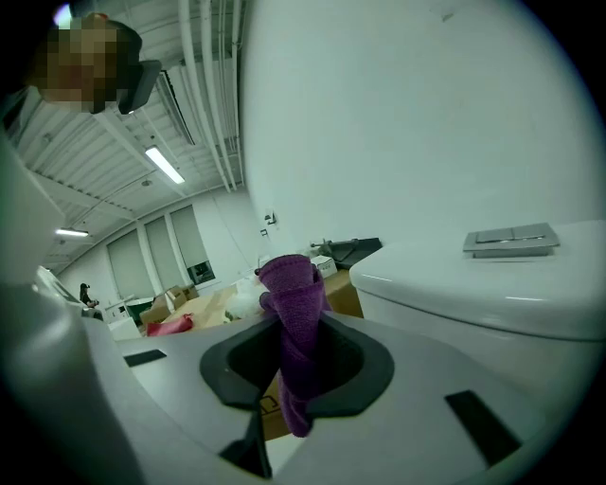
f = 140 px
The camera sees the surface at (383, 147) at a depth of 0.28 m.
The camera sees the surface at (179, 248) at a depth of 3.08 m.
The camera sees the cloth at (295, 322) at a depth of 0.08 m.
